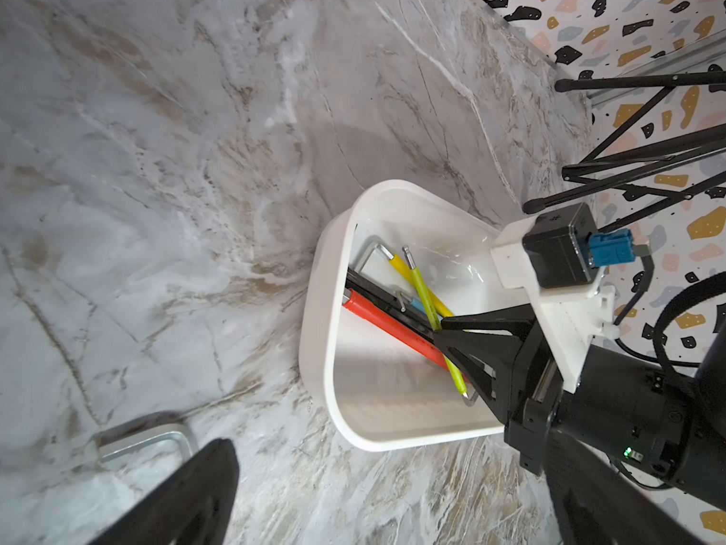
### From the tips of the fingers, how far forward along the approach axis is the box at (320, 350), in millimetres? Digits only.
79

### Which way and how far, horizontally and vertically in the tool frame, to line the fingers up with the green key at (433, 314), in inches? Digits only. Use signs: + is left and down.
[-1.5, 3.0]

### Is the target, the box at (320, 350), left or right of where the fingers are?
left

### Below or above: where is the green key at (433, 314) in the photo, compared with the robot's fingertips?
Above.

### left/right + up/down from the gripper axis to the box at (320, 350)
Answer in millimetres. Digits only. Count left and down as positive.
[40, 31]

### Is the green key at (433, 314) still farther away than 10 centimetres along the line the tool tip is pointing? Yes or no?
Yes.

